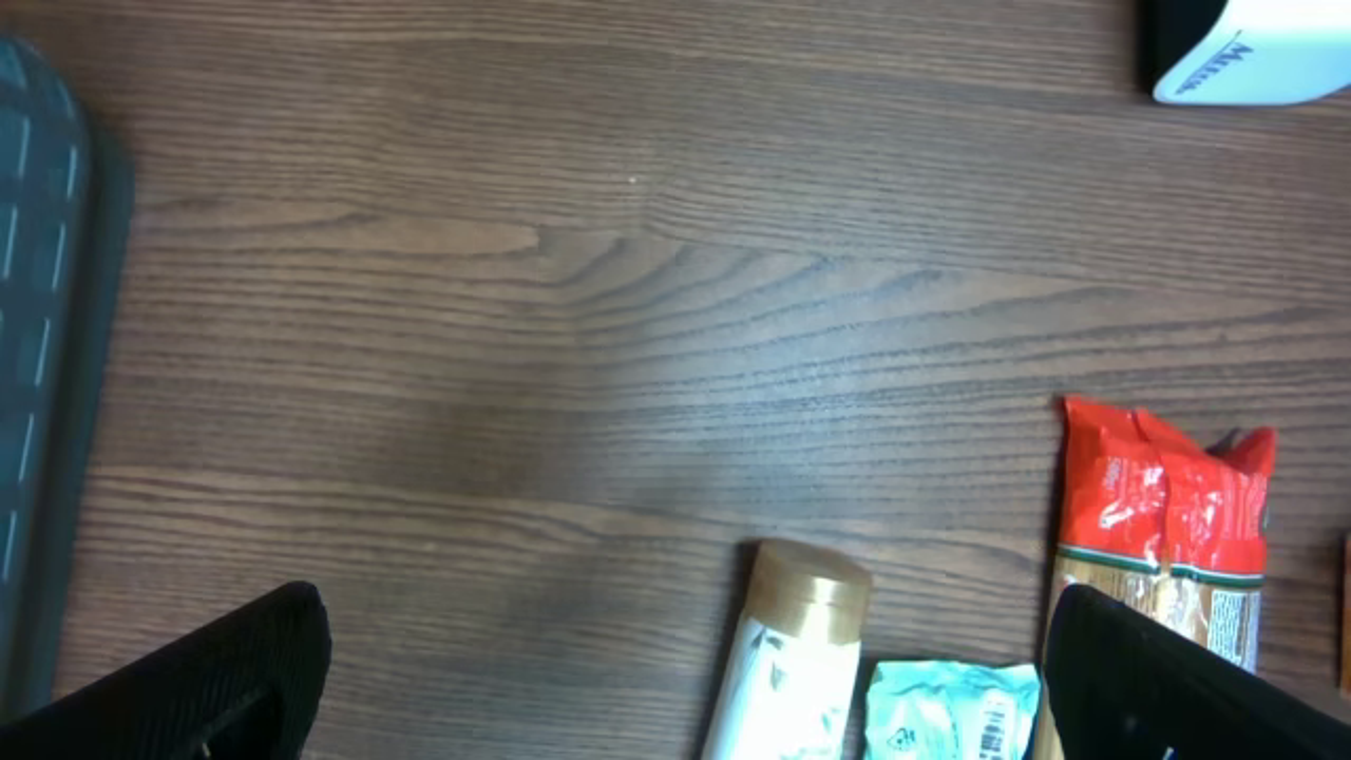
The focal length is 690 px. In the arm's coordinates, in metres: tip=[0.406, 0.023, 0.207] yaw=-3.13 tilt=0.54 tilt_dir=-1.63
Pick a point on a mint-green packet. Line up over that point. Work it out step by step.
Mint-green packet: at (950, 708)
Where the gripper would land: (653, 496)
Gap right in the image ≈ 0.124 m
Gap up in the image ≈ -0.084 m
Image right, in the arm's axes = (cos(yaw), sin(yaw)) = (cos(-3.13), sin(-3.13)) = (-1.000, -0.012)
Image up, in the arm's axes = (-sin(yaw), cos(yaw)) = (0.012, -1.000)
Move = gap right × image right + gap up × image up = 0.124 × (-1.000, -0.012) + (-0.084) × (0.012, -1.000) = (-0.125, 0.083) m
Goal = tip + move = (0.406, 0.023) + (-0.125, 0.083) = (0.281, 0.106) m
Distance to move = √((-0.125)² + 0.083²) = 0.150 m
Lined up to begin with (within 0.02 m)? 0.150 ≥ 0.02, so no
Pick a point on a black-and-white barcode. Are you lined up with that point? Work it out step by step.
Black-and-white barcode: at (997, 731)
Where the gripper would land: (653, 496)
Gap right in the image ≈ 0.144 m
Gap up in the image ≈ -0.095 m
Image right, in the arm's axes = (cos(yaw), sin(yaw)) = (cos(-3.13), sin(-3.13)) = (-1.000, -0.012)
Image up, in the arm's axes = (-sin(yaw), cos(yaw)) = (0.012, -1.000)
Move = gap right × image right + gap up × image up = 0.144 × (-1.000, -0.012) + (-0.095) × (0.012, -1.000) = (-0.145, 0.093) m
Goal = tip + move = (0.406, 0.023) + (-0.145, 0.093) = (0.261, 0.116) m
Distance to move = √((-0.145)² + 0.093²) = 0.172 m
Lined up (within 0.02 m)? 0.172 ≥ 0.02, so no
